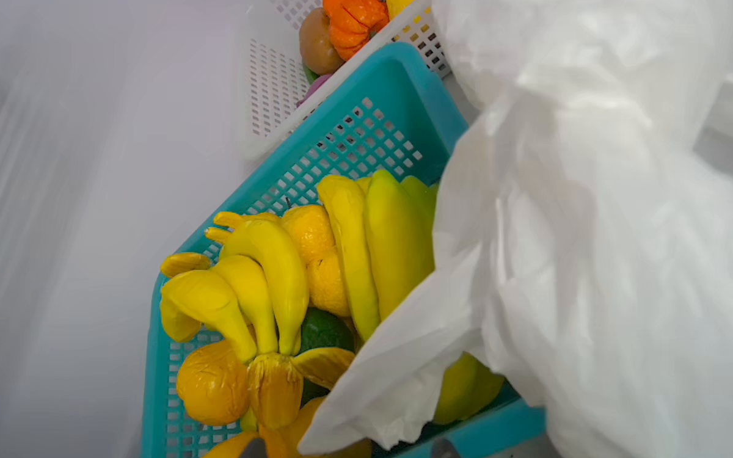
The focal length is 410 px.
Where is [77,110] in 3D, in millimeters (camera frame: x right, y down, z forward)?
(-293, -112, 406)

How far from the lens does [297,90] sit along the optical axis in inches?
20.58

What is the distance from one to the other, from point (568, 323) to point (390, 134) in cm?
30.0

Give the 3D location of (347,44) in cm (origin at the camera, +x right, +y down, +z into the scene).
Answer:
(-2.0, -18.1, 43.2)

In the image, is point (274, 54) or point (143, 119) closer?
point (143, 119)

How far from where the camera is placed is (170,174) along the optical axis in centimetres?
47.5

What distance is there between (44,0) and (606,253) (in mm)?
513

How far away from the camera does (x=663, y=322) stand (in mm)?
63

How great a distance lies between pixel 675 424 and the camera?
6.2cm

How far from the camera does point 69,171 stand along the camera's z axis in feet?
1.324

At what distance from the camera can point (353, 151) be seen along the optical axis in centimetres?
36.2

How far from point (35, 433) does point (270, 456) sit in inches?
10.13

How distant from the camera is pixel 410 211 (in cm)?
26.4

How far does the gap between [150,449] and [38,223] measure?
22.9 centimetres

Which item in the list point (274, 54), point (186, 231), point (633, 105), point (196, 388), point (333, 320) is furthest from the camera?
point (274, 54)

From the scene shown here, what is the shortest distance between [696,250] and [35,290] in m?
0.494

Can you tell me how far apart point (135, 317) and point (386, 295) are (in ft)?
1.141

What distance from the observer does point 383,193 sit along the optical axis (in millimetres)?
269

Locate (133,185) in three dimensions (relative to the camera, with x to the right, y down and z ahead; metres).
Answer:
(-0.258, -0.044, 0.446)

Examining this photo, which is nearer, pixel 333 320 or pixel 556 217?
pixel 556 217

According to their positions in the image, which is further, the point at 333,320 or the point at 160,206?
the point at 160,206

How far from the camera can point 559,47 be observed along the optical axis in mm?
76

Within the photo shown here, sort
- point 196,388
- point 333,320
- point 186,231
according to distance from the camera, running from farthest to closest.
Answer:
1. point 186,231
2. point 196,388
3. point 333,320
